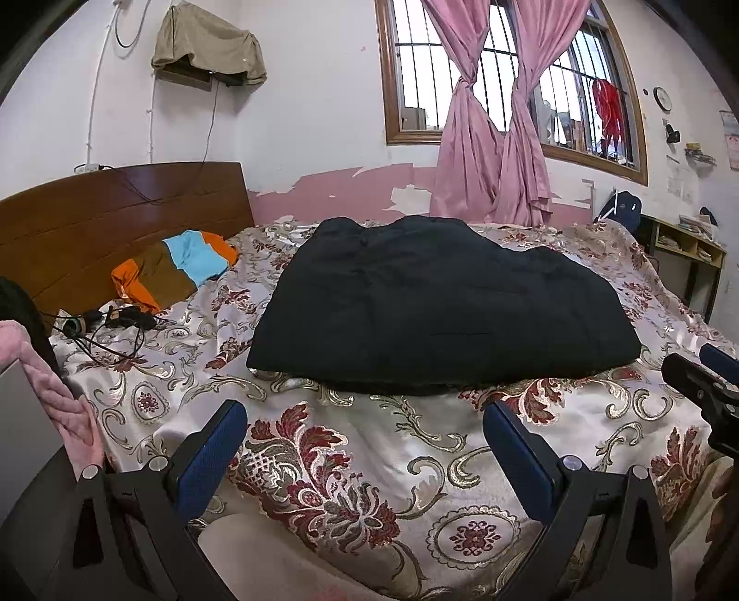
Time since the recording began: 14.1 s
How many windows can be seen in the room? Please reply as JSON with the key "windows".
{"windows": 1}
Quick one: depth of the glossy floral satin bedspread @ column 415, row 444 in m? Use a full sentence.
In this image, the depth of the glossy floral satin bedspread @ column 415, row 444 is roughly 0.253m.
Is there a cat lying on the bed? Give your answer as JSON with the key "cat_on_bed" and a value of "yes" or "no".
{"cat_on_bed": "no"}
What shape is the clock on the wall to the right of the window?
Round
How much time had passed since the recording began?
14.1 seconds
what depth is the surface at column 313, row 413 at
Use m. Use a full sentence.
In this image, the depth of the surface at column 313, row 413 is roughly 0.256m.
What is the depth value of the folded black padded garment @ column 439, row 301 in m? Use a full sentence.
Looking through the camera, the folded black padded garment @ column 439, row 301 is about 0.288m away.
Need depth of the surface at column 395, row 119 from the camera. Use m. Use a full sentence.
From the viewpoint of this photo, the surface at column 395, row 119 is 1.260m away.
